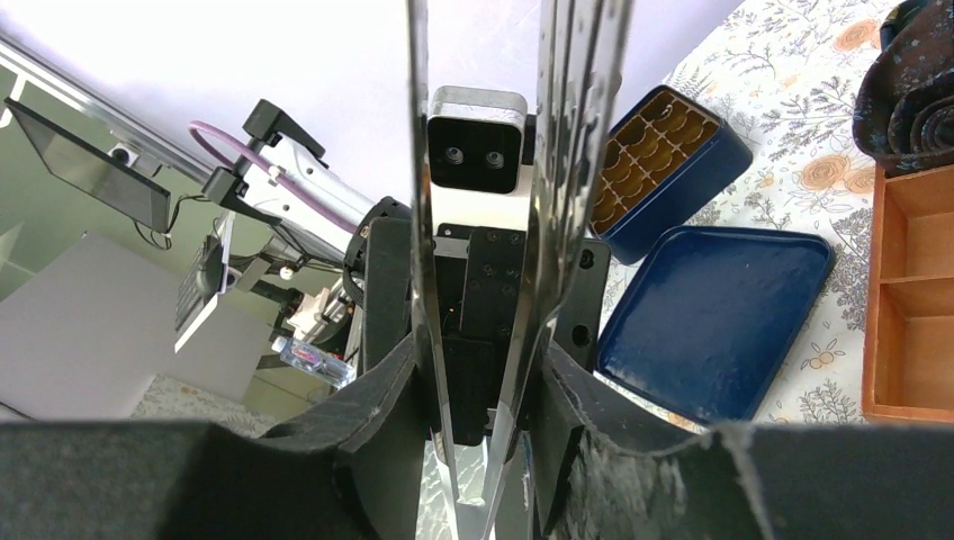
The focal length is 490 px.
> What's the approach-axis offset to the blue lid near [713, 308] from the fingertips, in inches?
Roughly 7.2 inches ahead of the tips.
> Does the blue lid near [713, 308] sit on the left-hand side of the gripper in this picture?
no
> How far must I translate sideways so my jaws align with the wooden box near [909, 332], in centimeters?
Probably 28.4 centimeters to the right.
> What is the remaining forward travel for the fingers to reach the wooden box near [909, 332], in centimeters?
The wooden box near [909, 332] is 9.4 centimeters ahead.
